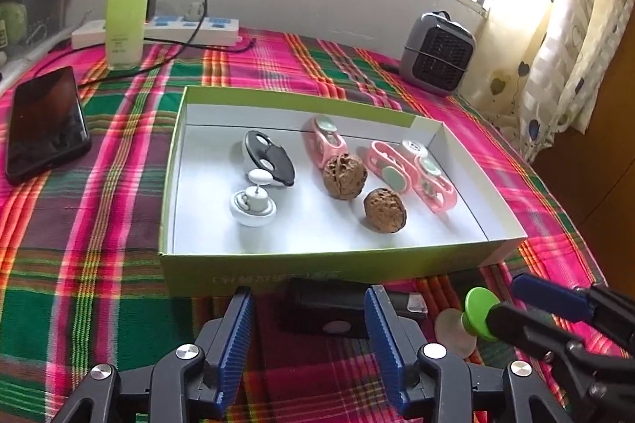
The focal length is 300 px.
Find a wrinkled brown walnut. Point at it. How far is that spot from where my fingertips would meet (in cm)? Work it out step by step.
Where the fingertips would meet: pixel (308, 295), depth ≈ 13.1 cm
Wrinkled brown walnut: pixel (343, 172), depth ≈ 18.9 cm
Forward = object depth - fingertip depth = 18.9 - 13.1 = 5.8 cm
Right of the fingertips ≈ 2.2 cm
Down from the fingertips ≈ -6.3 cm
Total distance = sqrt(forward^2 + right^2 + down^2) = sqrt(5.8^2 + 2.2^2 + (-6.3)^2) = 8.8 cm
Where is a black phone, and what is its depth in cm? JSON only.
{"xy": [58, 144], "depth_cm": 15.7}
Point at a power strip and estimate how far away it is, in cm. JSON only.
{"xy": [218, 31], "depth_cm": 34.0}
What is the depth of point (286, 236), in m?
0.172
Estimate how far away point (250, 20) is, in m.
0.499
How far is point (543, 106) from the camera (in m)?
0.488
